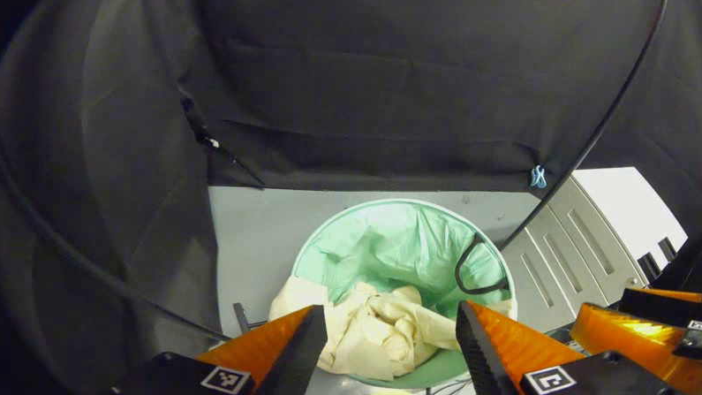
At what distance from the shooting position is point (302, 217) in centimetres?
109.0

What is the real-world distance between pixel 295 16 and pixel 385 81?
1.106 feet

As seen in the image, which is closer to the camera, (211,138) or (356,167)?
(211,138)

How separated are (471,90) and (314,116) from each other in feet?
1.64

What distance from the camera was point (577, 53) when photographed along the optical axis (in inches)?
24.10

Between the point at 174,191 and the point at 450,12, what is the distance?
3.022 ft

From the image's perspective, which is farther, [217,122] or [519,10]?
[217,122]

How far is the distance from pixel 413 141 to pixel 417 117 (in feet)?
0.38

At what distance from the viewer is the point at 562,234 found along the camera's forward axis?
1.995ft

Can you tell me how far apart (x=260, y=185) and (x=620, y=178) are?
1.32 metres

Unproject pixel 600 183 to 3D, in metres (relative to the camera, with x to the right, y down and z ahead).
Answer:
(0.695, -0.037, 0.562)

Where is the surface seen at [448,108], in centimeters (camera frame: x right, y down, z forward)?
(30.7, -32.7, 82.7)

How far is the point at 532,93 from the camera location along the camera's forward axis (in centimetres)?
75.8

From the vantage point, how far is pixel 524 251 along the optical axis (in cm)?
76.7

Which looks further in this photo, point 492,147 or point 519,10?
point 492,147

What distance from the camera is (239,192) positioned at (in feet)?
3.68

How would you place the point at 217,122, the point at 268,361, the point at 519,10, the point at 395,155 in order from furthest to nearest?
the point at 395,155 → the point at 217,122 → the point at 519,10 → the point at 268,361

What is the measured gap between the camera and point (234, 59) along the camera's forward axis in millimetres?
649

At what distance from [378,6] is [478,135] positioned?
0.62 m

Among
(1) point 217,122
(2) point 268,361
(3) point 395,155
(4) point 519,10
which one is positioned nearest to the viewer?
(2) point 268,361

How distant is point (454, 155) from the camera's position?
101.8 centimetres

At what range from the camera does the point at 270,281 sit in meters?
0.91

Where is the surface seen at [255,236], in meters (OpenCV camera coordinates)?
(-0.362, 0.166, 1.016)
